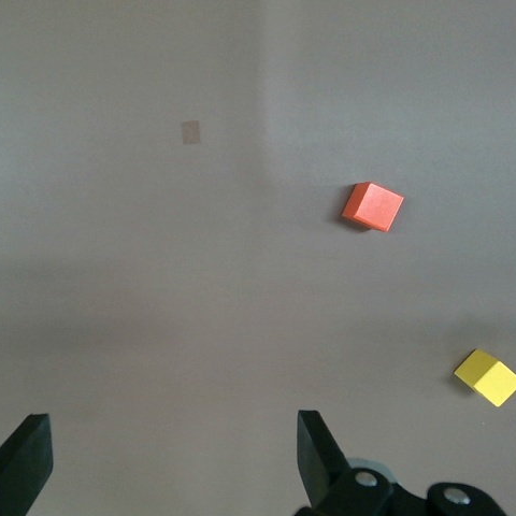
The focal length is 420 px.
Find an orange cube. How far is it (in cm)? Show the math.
Pixel: (373, 206)
Edge pixels: (351, 196), (395, 216)
Apparent size = sqrt((395 - 351)**2 + (216 - 196)**2) = 48 px
Physical size ~ 6.0 cm
Depth = focal length * physical size / apparent size = 420 * 6.0 / 48 = 52.5 cm
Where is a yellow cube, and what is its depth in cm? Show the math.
Pixel: (483, 371)
Edge pixels: (476, 392), (500, 362)
Apparent size = sqrt((500 - 476)**2 + (392 - 362)**2) = 38 px
Physical size ~ 5.0 cm
Depth = focal length * physical size / apparent size = 420 * 5.0 / 38 = 55.3 cm
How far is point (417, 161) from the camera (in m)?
0.559
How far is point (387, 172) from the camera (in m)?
0.561
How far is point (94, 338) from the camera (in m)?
0.595
